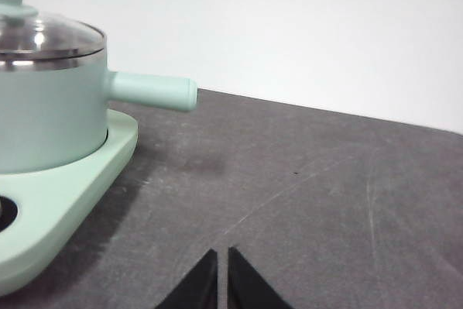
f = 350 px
Input: Report the distance the lid at column 4, row 30 lies ahead of the fingertips along the gripper's heading. In centimetres, please.
Output: 16.6
Input: how do i move the hand so it points straight at the lid at column 4, row 30, left/right and up/down
In centimetres, please.
Output: left 15.5; up 7.9
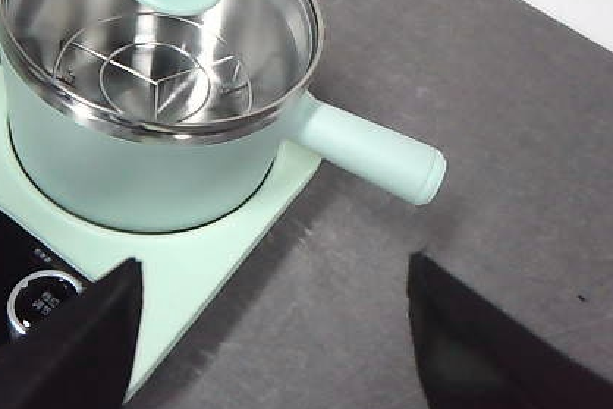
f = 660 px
Input: Report the distance the lid at column 126, row 52 lies ahead of the fingertips along the gripper's heading. In centimetres, please.
Output: 25.9
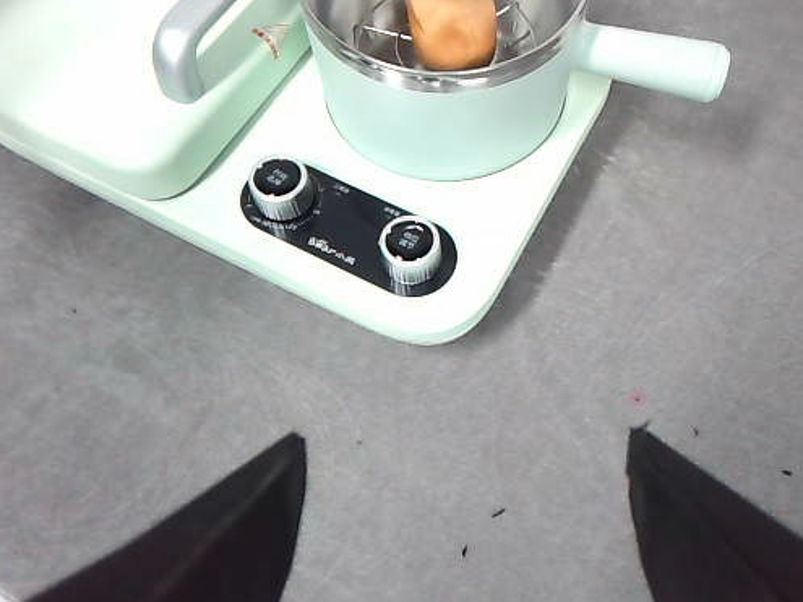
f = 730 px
Input: Report the distance the lid at column 54, row 72 lies ahead of the fingertips along the gripper's heading. In centimetres, please.
Output: 33.4
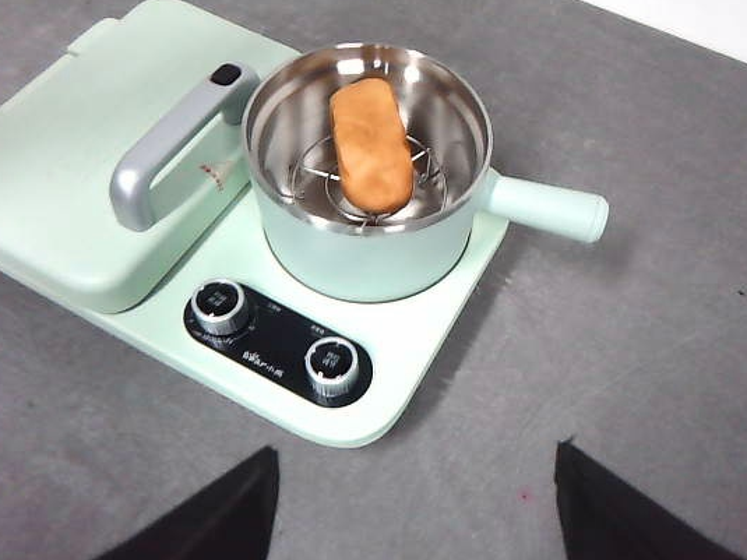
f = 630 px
Input: Report the distance the orange-brown potato lies ahead of the fingertips along the gripper's heading. In centimetres, please.
Output: 30.4
